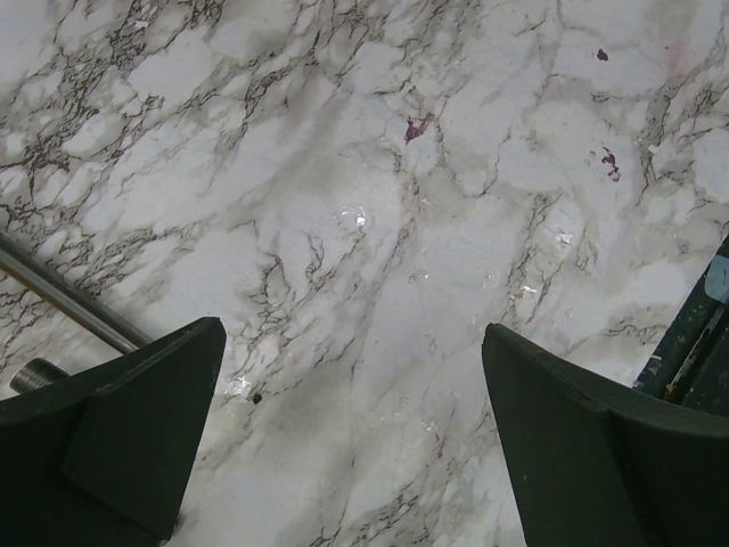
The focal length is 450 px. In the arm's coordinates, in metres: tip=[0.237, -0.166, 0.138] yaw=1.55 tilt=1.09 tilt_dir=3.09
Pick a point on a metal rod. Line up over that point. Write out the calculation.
Metal rod: pixel (37, 276)
Where the gripper would land: (347, 354)
Offset right in the picture ~ -0.170 m
Offset up in the picture ~ 0.040 m
Picture right, in the arm's axes = (cos(yaw), sin(yaw)) = (cos(1.55), sin(1.55)) = (0.021, 1.000)
Picture up, in the arm's axes = (-sin(yaw), cos(yaw)) = (-1.000, 0.021)
Move = offset right * picture right + offset up * picture up = -0.170 * (0.021, 1.000) + 0.040 * (-1.000, 0.021) = (-0.044, -0.169) m
New position = tip + move = (0.237, -0.166) + (-0.044, -0.169) = (0.193, -0.335) m
Distance to move = sqrt((-0.044)**2 + (-0.169)**2) = 0.175 m
Lined up already (within 0.02 m)? 0.175 >= 0.02, so no
